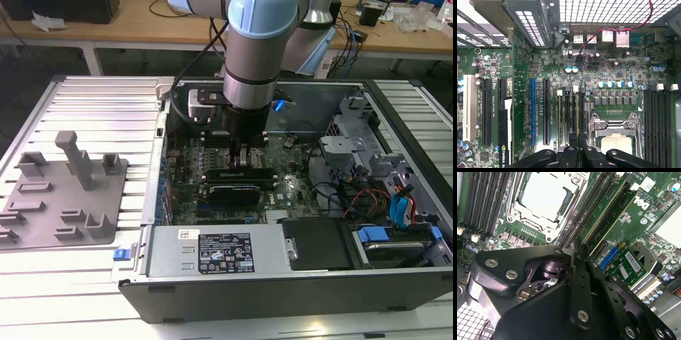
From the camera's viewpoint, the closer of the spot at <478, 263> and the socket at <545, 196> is the spot at <478, 263>.
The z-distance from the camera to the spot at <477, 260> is 2.7 in.
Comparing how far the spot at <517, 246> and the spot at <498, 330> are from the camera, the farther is the spot at <517, 246>.
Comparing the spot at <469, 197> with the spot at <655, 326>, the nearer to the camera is the spot at <655, 326>.
